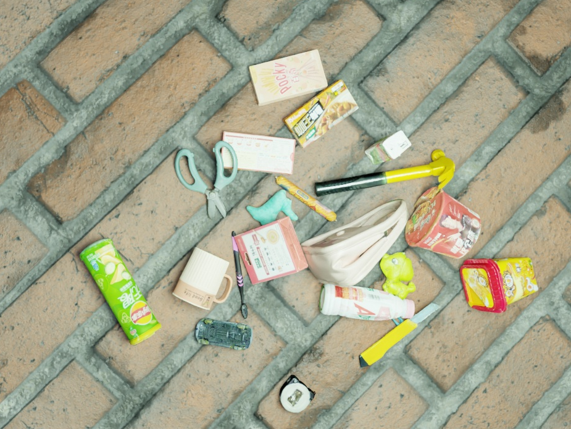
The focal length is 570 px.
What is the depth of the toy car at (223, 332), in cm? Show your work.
Edge pixels: (195, 330), (251, 339)
Physical span: about 12.1 cm
Apparent span = sqrt((251 - 195)^2 + (339 - 330)^2) = 57 px
Depth = focal length * physical span / apparent span = 570 * 12.1 / 57 = 121.0 cm
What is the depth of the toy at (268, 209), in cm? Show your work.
Edge pixels: (253, 218), (291, 200)
Physical span: about 9.0 cm
Apparent span = sqrt((291 - 253)^2 + (218 - 200)^2) = 42 px
Depth = focal length * physical span / apparent span = 570 * 9.0 / 42 = 122.1 cm
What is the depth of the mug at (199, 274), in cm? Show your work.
Edge pixels: (218, 256), (195, 306)
Physical span: about 11.3 cm
Apparent span = sqrt((218 - 195)^2 + (306 - 256)^2) = 55 px
Depth = focal length * physical span / apparent span = 570 * 11.3 / 55 = 117.1 cm
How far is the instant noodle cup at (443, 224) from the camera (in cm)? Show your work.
Edge pixels: (414, 210), (470, 249)
Physical span: about 14.5 cm
Apparent span = sqrt((470 - 414)^2 + (249 - 210)^2) = 68 px
Depth = focal length * physical span / apparent span = 570 * 14.5 / 68 = 121.5 cm
